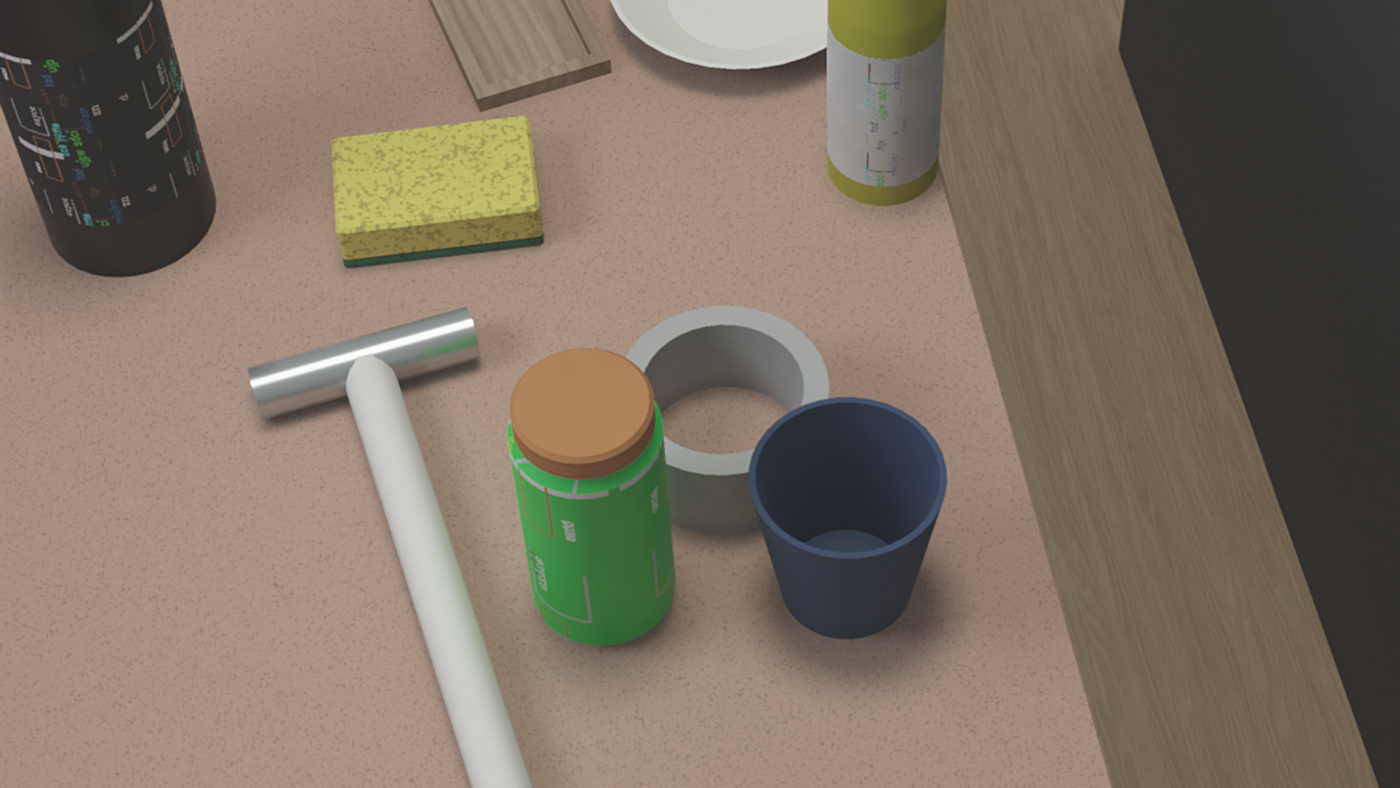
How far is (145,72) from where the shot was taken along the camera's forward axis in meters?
1.207

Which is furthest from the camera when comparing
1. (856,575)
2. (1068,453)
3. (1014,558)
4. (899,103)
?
(1068,453)

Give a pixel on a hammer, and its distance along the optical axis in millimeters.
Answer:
[413,512], 1168 millimeters

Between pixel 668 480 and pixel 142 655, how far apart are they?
0.252 meters

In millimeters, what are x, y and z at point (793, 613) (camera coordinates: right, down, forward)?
(42, 99, 1151)

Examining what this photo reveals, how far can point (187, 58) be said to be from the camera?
139.1 centimetres

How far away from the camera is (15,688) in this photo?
3.767 ft

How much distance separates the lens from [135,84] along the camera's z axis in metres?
1.205

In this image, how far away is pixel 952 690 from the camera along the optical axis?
1.129 metres

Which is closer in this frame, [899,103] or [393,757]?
[393,757]

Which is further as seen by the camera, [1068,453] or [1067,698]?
[1068,453]

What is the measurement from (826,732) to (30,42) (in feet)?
1.572

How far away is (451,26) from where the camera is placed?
1383 millimetres

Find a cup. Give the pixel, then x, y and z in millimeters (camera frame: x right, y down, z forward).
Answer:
[847,504], at (68, 51, 1167)

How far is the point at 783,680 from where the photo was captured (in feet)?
3.724

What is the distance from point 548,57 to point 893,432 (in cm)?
36.1

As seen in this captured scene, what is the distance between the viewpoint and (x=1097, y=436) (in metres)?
2.082

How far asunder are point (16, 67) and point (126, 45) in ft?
0.168

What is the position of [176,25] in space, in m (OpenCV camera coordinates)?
(-0.290, -0.204, 1.407)
